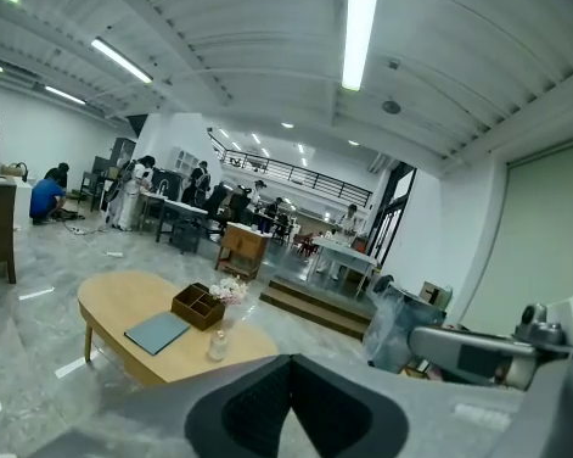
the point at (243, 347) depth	0.63 m
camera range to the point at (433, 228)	2.15 m
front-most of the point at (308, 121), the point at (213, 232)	the point at (308, 121)
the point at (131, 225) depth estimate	2.96 m
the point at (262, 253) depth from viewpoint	2.70 m
